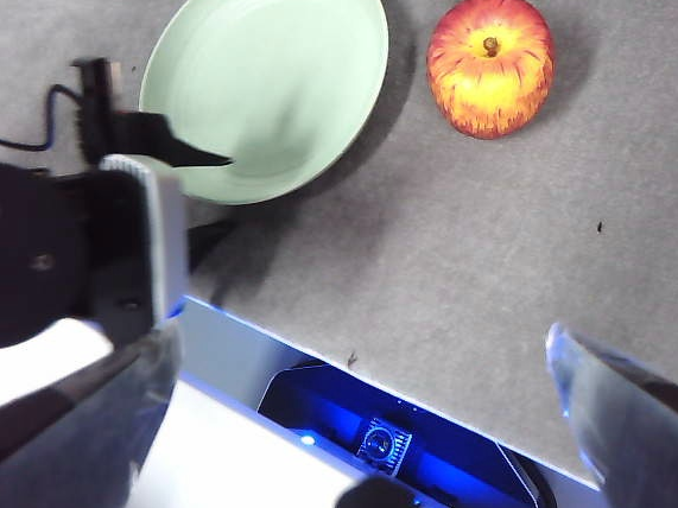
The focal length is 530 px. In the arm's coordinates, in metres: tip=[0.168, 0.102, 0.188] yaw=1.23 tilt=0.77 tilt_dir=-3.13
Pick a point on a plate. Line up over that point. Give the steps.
Plate: at (278, 59)
Spot straight below the gripper: (470, 387)
Gap right in the picture ≈ -0.132 m
Gap up in the picture ≈ 0.245 m
Picture right, in the arm's axes = (cos(yaw), sin(yaw)) = (cos(1.23), sin(1.23)) = (0.334, 0.942)
Picture up, in the arm's axes = (-sin(yaw), cos(yaw)) = (-0.942, 0.334)
Move = gap right * picture right + gap up * picture up = -0.132 * (0.334, 0.942) + 0.245 * (-0.942, 0.334) = (-0.275, -0.043) m
Target = tip + move = (0.168, 0.102) + (-0.275, -0.043) = (-0.107, 0.059) m
Length of the move = sqrt((-0.275)^2 + (-0.043)^2) = 0.278 m
Lined up before the move (within 0.02 m)? 0.278 >= 0.02, so no
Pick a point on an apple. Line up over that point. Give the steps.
Apple: at (490, 65)
Spot straight below the gripper: (470, 387)
Gap right in the picture ≈ 0.029 m
Gap up in the picture ≈ 0.155 m
Picture right, in the arm's axes = (cos(yaw), sin(yaw)) = (cos(1.23), sin(1.23)) = (0.334, 0.942)
Picture up, in the arm's axes = (-sin(yaw), cos(yaw)) = (-0.942, 0.334)
Move = gap right * picture right + gap up * picture up = 0.029 * (0.334, 0.942) + 0.155 * (-0.942, 0.334) = (-0.136, 0.079) m
Target = tip + move = (0.168, 0.102) + (-0.136, 0.079) = (0.032, 0.181) m
Length of the move = sqrt((-0.136)^2 + 0.079^2) = 0.157 m
Lined up before the move (within 0.02 m)? 0.157 >= 0.02, so no
